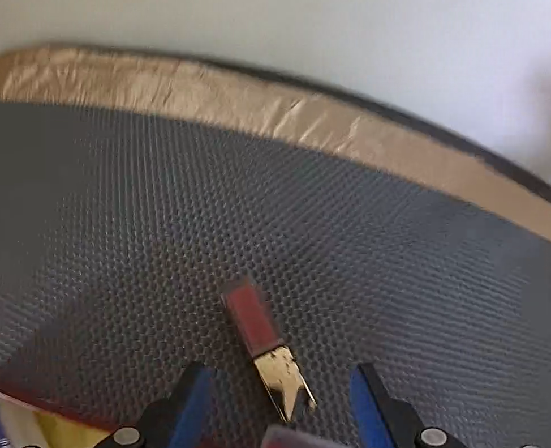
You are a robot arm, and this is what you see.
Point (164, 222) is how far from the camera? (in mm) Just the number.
251
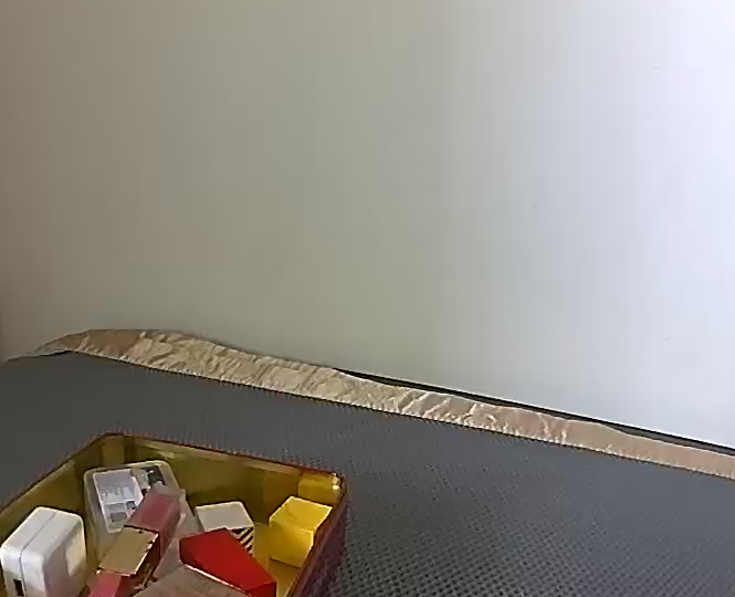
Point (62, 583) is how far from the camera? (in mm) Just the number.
305
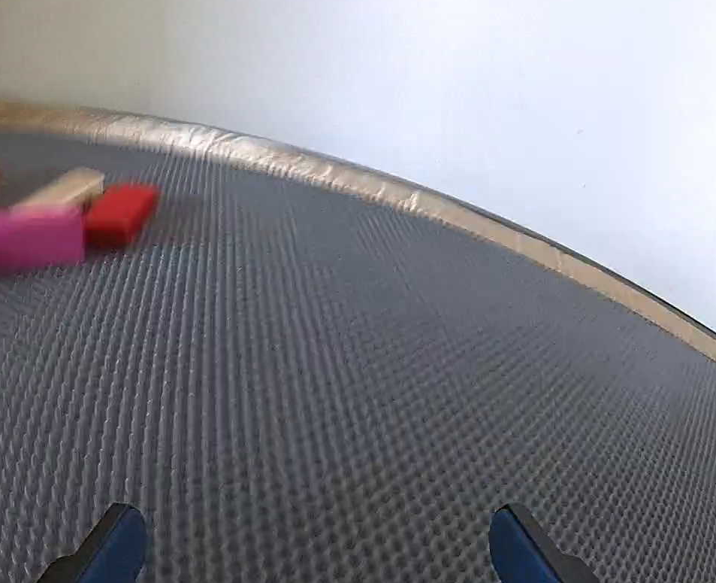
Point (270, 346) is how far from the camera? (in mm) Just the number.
180
